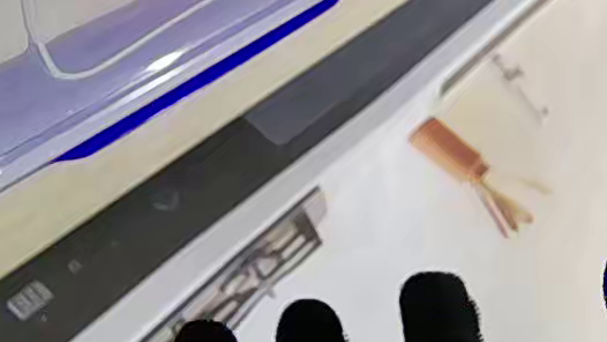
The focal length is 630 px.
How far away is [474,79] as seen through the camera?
72.3 centimetres

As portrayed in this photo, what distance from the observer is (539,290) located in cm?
65.1

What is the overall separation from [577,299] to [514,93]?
0.823ft

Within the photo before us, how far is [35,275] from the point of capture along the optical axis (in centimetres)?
46.1

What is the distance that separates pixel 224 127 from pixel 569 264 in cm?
40.7

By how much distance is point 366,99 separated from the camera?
0.642 meters

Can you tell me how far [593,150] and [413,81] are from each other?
0.262 meters

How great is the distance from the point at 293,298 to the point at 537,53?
1.507 ft

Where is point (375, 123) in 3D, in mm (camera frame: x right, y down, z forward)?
(75, -48, 640)

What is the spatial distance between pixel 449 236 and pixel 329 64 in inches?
8.41

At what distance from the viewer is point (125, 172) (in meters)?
0.462

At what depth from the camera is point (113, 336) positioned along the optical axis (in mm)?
456

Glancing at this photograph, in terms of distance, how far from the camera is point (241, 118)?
58.4 cm

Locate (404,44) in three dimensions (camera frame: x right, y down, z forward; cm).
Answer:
(11.1, -13.7, 68.2)

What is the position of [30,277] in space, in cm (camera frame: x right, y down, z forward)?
(-18.8, 7.5, 45.9)

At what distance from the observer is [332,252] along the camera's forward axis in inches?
22.52

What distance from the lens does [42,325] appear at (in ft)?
1.465

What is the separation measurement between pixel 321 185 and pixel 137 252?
7.01 inches
